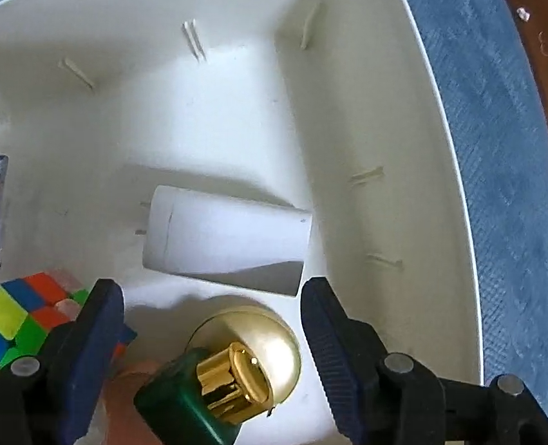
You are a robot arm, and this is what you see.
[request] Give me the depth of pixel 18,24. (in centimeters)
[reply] 10.5 centimeters or so.
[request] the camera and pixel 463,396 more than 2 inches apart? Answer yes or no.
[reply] Yes
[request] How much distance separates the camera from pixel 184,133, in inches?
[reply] About 7.0 inches.
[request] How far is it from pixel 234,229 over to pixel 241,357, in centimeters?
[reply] Around 4.8 centimeters, point to point.
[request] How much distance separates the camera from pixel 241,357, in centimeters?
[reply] I'd say 14.0 centimeters.
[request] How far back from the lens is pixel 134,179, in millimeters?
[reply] Depth: 177 millimeters.
